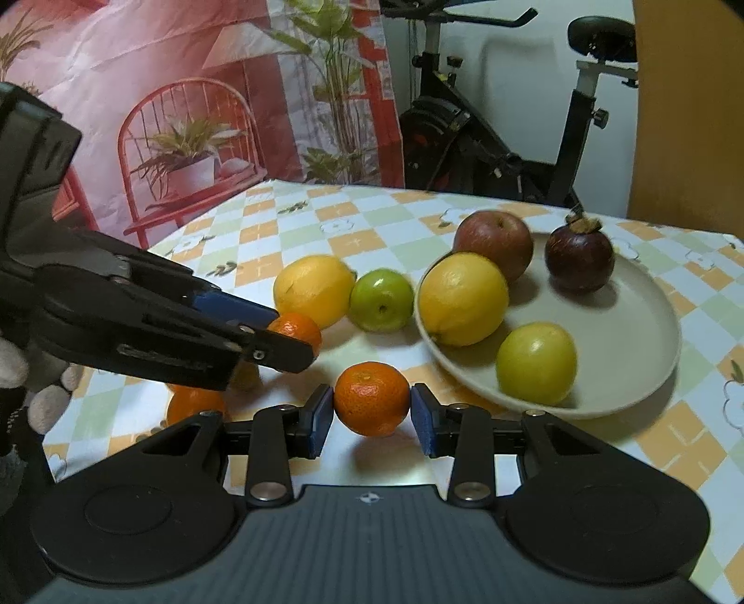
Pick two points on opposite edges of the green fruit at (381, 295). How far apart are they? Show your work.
Physical span ≈ 4.3 cm
Opposite edges: (379, 331), (383, 268)
Span in the image = √((383 - 379)² + (331 - 268)²) = 63 px
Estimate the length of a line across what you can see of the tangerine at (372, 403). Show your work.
Physical span ≈ 3.0 cm
Opposite edges: (372, 361), (372, 436)
Span in the image = 436 - 361 = 75 px
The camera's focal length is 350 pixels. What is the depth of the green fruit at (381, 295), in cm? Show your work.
Depth = focal length × physical span / span in the image = 350 × 4.3 / 63 = 23.9 cm
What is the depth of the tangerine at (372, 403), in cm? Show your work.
Depth = focal length × physical span / span in the image = 350 × 3.0 / 75 = 14.0 cm
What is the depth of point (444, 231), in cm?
36.4
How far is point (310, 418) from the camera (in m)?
0.102
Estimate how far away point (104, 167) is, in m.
0.659
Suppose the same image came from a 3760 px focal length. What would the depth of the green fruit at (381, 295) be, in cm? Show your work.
Depth = focal length × physical span / span in the image = 3760 × 4.3 / 63 = 256.6 cm
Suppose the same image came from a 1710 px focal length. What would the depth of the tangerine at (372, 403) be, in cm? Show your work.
Depth = focal length × physical span / span in the image = 1710 × 3.0 / 75 = 68.4 cm
